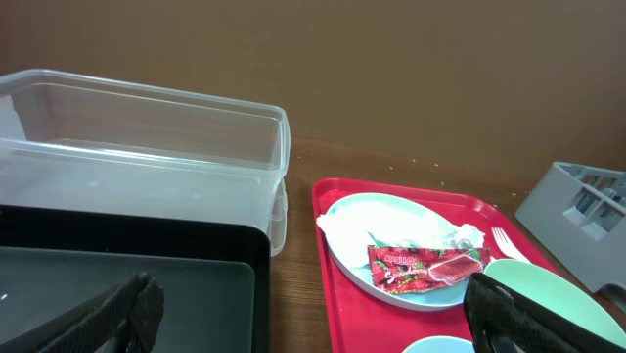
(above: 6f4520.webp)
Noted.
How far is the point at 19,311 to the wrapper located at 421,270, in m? 0.343 m
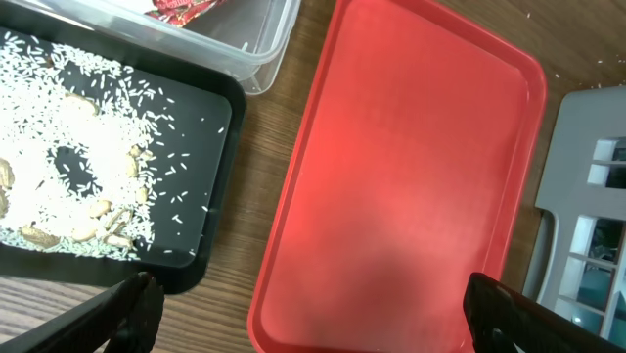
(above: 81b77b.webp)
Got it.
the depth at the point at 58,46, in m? 0.254 m
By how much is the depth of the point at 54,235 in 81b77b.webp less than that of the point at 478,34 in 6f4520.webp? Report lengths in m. 0.266 m
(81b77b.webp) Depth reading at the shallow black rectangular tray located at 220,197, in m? 0.287 m
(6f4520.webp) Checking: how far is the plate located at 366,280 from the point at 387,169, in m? 0.290 m
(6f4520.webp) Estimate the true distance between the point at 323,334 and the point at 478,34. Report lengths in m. 0.524 m
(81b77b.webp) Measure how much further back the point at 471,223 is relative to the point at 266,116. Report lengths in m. 0.082 m
